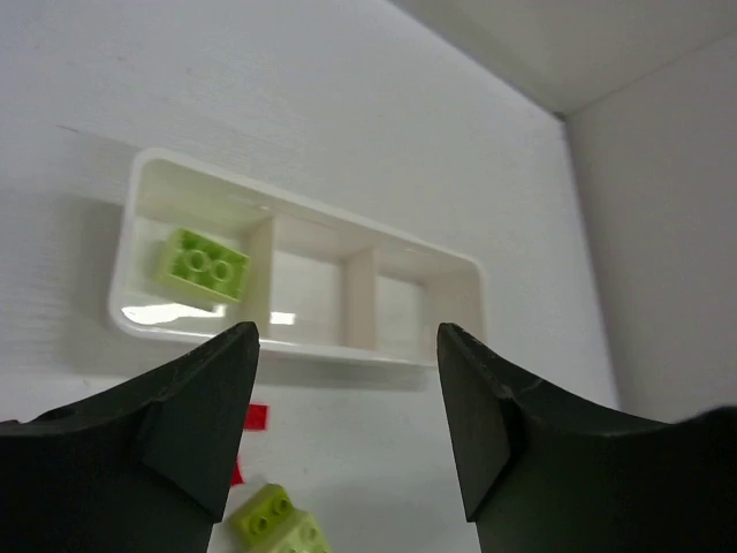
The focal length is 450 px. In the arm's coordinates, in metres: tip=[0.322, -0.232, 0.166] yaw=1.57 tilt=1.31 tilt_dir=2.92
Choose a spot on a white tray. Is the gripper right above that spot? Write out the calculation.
White tray: pixel (343, 288)
Going straight down, the gripper lands at: (187, 382)
Gap right in the image ≈ 0.112 m
Gap up in the image ≈ 0.082 m
Image right, in the arm's axes = (cos(yaw), sin(yaw)) = (cos(1.57), sin(1.57)) = (0.001, 1.000)
Image up, in the arm's axes = (-sin(yaw), cos(yaw)) = (-1.000, 0.001)
Move = gap right · image right + gap up · image up = 0.112 · (0.001, 1.000) + 0.082 · (-1.000, 0.001) = (-0.082, 0.112) m
Goal = tip + move = (0.322, -0.232) + (-0.082, 0.112) = (0.240, -0.120) m
Distance to move = √((-0.082)² + 0.112²) = 0.139 m
Lined up (within 0.02 m)? 0.139 ≥ 0.02, so no
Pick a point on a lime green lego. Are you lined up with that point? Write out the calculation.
Lime green lego: pixel (198, 265)
Going straight down, the gripper lands at: (187, 382)
Gap right in the image ≈ -0.010 m (as if seen from straight overhead; perspective puts the point's pixel right of the landing spot)
Gap up in the image ≈ 0.065 m
Image right, in the arm's axes = (cos(yaw), sin(yaw)) = (cos(1.57), sin(1.57)) = (0.001, 1.000)
Image up, in the arm's axes = (-sin(yaw), cos(yaw)) = (-1.000, 0.001)
Move = gap right · image right + gap up · image up = -0.010 · (0.001, 1.000) + 0.065 · (-1.000, 0.001) = (-0.065, -0.010) m
Goal = tip + move = (0.322, -0.232) + (-0.065, -0.010) = (0.257, -0.242) m
Distance to move = √((-0.065)² + (-0.010)²) = 0.066 m
Lined up (within 0.02 m)? 0.066 ≥ 0.02, so no
